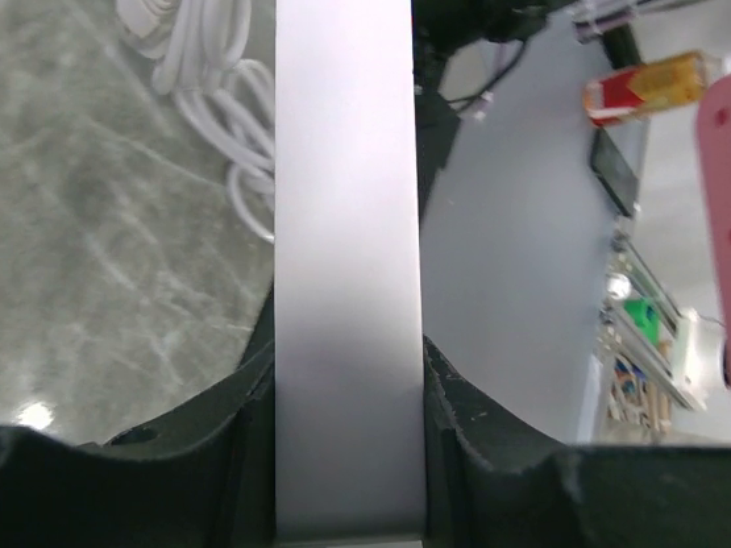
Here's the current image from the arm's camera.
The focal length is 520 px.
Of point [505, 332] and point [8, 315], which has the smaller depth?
Point [8, 315]

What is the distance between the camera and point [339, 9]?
12.0 centimetres

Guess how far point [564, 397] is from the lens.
64.7 centimetres

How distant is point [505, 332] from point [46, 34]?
47.0 centimetres

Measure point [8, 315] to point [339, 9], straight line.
24.0 centimetres

